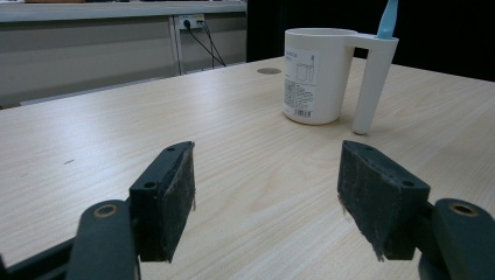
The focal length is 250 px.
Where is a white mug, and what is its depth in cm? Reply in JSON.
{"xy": [319, 47], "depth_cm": 24.6}
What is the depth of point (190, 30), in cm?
157.6
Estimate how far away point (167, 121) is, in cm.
30.3
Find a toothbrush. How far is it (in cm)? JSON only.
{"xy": [389, 16], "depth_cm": 22.0}
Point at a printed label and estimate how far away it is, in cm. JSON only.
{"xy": [301, 60], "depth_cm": 25.9}
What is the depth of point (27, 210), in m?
0.177
